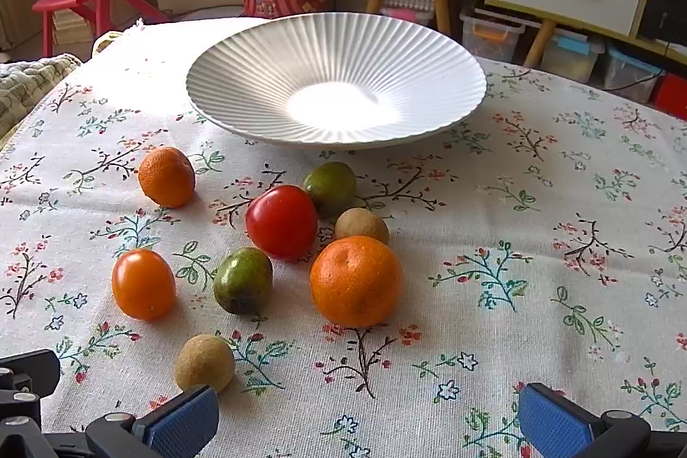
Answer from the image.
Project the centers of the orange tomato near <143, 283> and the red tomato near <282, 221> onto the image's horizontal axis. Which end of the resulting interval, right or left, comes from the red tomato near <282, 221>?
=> Right.
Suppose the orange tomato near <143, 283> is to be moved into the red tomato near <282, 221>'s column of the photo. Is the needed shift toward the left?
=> No.
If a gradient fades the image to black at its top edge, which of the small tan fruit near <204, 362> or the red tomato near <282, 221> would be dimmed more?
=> The red tomato.
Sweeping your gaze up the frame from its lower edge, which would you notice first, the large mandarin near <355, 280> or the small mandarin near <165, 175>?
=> The large mandarin.
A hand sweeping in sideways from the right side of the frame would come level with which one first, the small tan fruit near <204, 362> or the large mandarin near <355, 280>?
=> The large mandarin.
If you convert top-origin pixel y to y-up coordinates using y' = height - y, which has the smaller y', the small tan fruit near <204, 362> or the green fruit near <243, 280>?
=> The small tan fruit.
